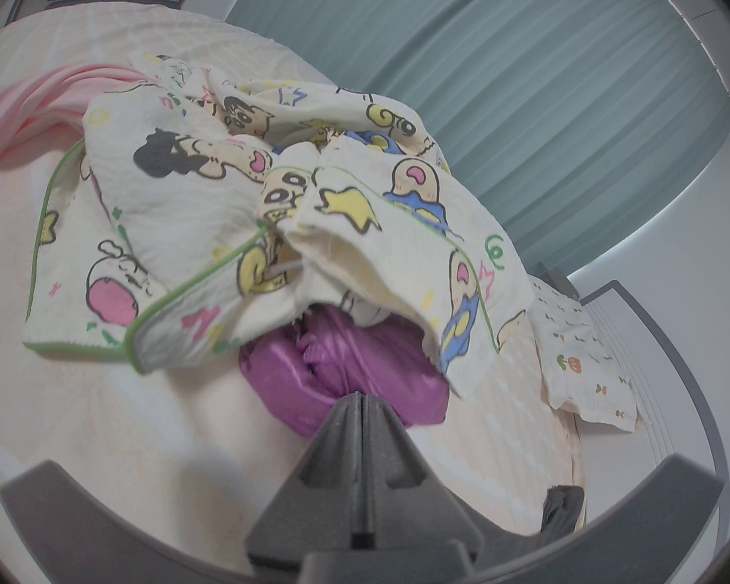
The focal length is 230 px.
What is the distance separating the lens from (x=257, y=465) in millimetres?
77

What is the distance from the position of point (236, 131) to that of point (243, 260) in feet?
0.350

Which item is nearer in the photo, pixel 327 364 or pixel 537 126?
pixel 327 364

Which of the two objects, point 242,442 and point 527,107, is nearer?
point 242,442

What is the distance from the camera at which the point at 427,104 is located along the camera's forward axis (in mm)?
977

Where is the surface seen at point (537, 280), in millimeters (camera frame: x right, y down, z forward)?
(748, -47, 840)

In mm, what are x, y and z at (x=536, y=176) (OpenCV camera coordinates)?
(934, -615, 956)

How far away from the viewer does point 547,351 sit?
491 mm

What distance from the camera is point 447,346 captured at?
84 mm

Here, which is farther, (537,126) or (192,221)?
(537,126)

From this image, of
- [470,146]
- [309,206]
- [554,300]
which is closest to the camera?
[309,206]

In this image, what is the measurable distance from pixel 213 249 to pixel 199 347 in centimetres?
3.4

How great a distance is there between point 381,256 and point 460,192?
0.085 meters

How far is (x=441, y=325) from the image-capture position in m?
0.069

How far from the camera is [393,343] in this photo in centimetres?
10.2

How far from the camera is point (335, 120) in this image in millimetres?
102

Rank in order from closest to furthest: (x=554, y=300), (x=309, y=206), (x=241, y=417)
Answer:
(x=309, y=206) < (x=241, y=417) < (x=554, y=300)

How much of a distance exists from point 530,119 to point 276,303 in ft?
4.788

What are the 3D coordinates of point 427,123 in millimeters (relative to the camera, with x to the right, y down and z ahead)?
(349, -919, 1029)

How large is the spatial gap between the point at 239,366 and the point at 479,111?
1.432m

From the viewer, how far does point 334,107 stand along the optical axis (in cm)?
9.5

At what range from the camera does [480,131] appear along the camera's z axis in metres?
0.957

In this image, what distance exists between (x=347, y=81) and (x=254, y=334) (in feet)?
5.142
